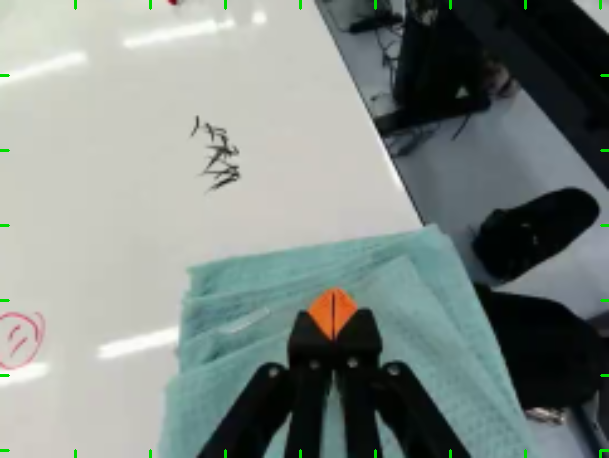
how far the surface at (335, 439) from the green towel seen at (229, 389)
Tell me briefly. Estimated: 78 millimeters.
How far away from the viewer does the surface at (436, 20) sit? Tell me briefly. About 991 millimeters from the camera.
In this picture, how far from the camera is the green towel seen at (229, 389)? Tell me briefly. Roughly 179 millimeters from the viewpoint.
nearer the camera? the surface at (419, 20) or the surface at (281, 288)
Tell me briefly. Going with the surface at (281, 288).
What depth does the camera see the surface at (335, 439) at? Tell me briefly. Roughly 160 millimeters.
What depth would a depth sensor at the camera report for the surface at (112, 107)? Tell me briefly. Estimated at 350 millimeters.
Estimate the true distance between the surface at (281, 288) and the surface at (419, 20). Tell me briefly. Best guess: 1274 millimeters.
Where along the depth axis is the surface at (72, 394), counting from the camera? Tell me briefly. The depth is 208 millimeters.
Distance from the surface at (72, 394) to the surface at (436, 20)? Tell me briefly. Approximately 1347 millimeters.
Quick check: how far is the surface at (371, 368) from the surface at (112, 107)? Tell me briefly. I'd say 401 millimeters.
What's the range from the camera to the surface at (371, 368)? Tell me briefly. Depth: 121 millimeters.
